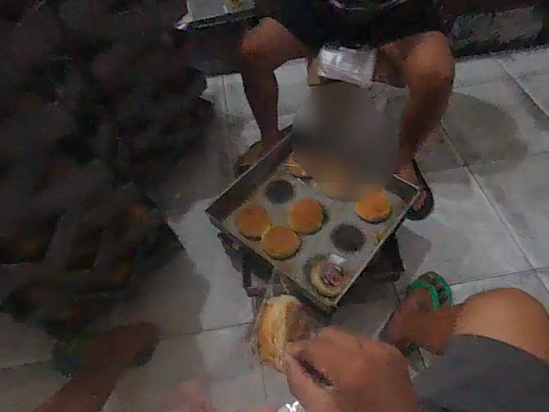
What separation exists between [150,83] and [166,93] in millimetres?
72

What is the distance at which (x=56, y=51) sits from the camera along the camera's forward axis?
0.709m

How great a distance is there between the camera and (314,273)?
0.848 meters

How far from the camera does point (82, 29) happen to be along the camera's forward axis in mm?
781

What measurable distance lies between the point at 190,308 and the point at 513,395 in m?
0.815

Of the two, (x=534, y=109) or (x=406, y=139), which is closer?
(x=406, y=139)

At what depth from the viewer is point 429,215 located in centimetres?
107.4

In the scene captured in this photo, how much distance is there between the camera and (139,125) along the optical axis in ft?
3.301

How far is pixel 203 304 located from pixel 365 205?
553 millimetres

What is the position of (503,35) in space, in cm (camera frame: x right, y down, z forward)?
(104.8, -78.0, 159.5)

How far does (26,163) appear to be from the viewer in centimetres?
69.3

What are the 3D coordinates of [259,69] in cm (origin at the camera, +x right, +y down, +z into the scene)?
(-4.6, -42.5, 108.3)

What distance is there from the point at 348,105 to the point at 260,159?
1.028 ft

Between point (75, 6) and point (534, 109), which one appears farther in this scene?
point (534, 109)

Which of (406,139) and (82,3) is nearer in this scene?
(82,3)

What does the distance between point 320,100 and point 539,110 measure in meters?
0.861

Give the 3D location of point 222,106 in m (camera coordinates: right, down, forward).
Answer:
(-0.217, -0.421, 1.469)

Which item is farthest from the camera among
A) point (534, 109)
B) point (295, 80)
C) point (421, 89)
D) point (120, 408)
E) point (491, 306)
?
point (534, 109)

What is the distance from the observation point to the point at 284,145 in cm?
102.3

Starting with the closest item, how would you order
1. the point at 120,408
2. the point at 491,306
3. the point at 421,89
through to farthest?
1. the point at 491,306
2. the point at 120,408
3. the point at 421,89

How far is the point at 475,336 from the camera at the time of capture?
0.440 m

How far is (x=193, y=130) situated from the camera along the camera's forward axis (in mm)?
1204

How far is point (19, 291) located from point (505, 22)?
2.067 m
